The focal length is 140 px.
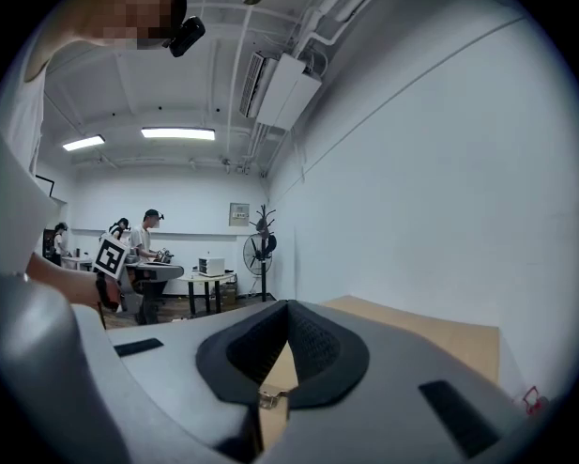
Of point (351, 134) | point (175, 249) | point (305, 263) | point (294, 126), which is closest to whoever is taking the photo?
point (351, 134)

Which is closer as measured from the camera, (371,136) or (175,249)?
(371,136)

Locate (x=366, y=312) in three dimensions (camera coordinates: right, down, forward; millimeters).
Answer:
(469, 489, 741)

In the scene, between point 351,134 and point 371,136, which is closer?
point 371,136

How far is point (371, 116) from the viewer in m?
0.849

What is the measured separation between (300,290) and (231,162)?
3.028m

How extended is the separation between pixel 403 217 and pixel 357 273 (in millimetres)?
547

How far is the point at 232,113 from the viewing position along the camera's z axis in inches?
74.84

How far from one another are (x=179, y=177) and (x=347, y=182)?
12.122ft

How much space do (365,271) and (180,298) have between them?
3728 millimetres

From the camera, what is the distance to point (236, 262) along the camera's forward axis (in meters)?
3.196

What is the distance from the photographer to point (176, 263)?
2691 millimetres

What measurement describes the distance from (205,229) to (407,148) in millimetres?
3569

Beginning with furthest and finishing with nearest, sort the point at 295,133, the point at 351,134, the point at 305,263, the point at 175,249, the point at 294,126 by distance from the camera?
the point at 175,249, the point at 294,126, the point at 295,133, the point at 305,263, the point at 351,134

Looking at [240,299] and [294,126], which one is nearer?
[294,126]

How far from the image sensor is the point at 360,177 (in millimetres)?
1013

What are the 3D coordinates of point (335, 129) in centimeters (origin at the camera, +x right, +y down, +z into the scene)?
(48.5, -107.4, 125.6)

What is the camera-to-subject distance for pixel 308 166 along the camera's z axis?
1.773 metres

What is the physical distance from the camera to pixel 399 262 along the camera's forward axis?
73.2 cm

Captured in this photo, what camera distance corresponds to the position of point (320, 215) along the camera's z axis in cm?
152.3

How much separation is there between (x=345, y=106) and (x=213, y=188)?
10.372ft

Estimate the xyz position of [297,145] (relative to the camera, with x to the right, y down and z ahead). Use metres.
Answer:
(0.137, -1.364, 2.021)

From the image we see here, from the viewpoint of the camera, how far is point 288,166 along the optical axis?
2392 millimetres
